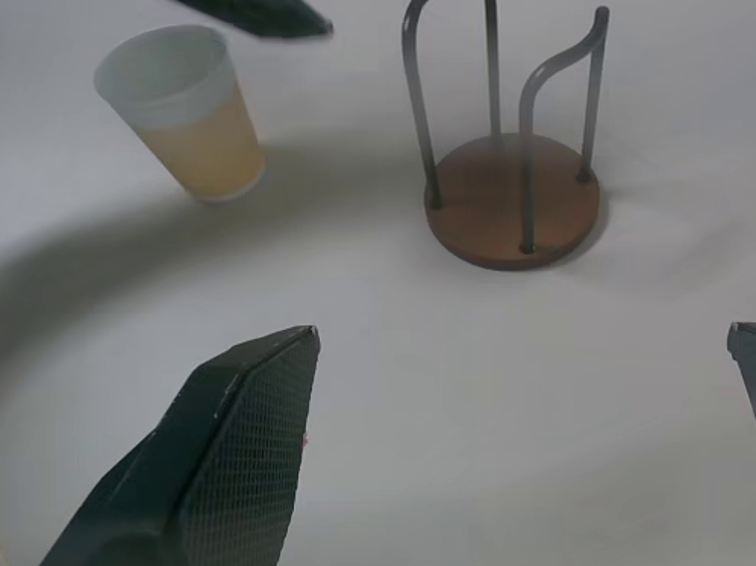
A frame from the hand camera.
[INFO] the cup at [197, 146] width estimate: 6.7 cm
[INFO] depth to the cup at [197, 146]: 35.3 cm
